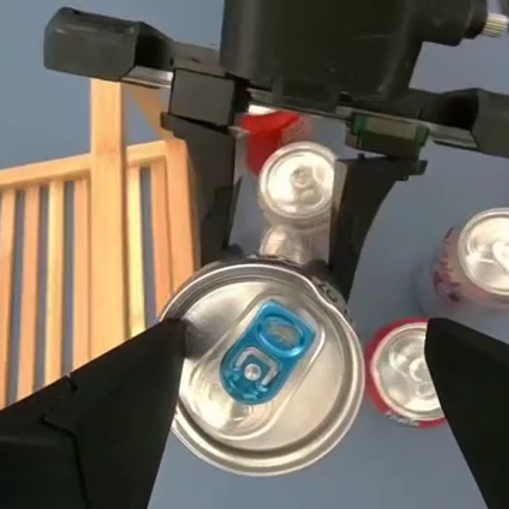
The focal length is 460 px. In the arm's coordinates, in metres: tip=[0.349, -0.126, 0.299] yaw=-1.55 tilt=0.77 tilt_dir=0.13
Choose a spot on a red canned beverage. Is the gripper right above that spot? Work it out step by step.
Red canned beverage: at (402, 395)
Where the gripper would land: (303, 354)
Gap right in the picture ≈ 0.054 m
Gap up in the picture ≈ 0.009 m, after correcting for the viewing angle (in raw pixels, the point is below the landing spot)
Picture right, in the arm's axes = (cos(yaw), sin(yaw)) = (cos(-1.55), sin(-1.55)) = (0.021, -1.000)
Picture up, in the arm's axes = (-sin(yaw), cos(yaw)) = (1.000, 0.021)
Move = gap right × picture right + gap up × picture up = 0.054 × (0.021, -1.000) + 0.009 × (1.000, 0.021) = (0.010, -0.054) m
Goal = tip + move = (0.349, -0.126) + (0.010, -0.054) = (0.359, -0.180) m
Distance to move = √(0.010² + (-0.054)²) = 0.055 m
Lined up (within 0.02 m)? 0.055 ≥ 0.02, so no
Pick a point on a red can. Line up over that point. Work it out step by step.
Red can: at (276, 127)
Where the gripper would land: (303, 354)
Gap right in the picture ≈ -0.017 m
Gap up in the picture ≈ 0.206 m
Picture right, in the arm's axes = (cos(yaw), sin(yaw)) = (cos(-1.55), sin(-1.55)) = (0.021, -1.000)
Picture up, in the arm's axes = (-sin(yaw), cos(yaw)) = (1.000, 0.021)
Move = gap right × picture right + gap up × picture up = -0.017 × (0.021, -1.000) + 0.206 × (1.000, 0.021) = (0.206, 0.021) m
Goal = tip + move = (0.349, -0.126) + (0.206, 0.021) = (0.555, -0.105) m
Distance to move = √(0.206² + 0.021²) = 0.207 m
Lined up to begin with (within 0.02 m)? 0.207 ≥ 0.02, so no
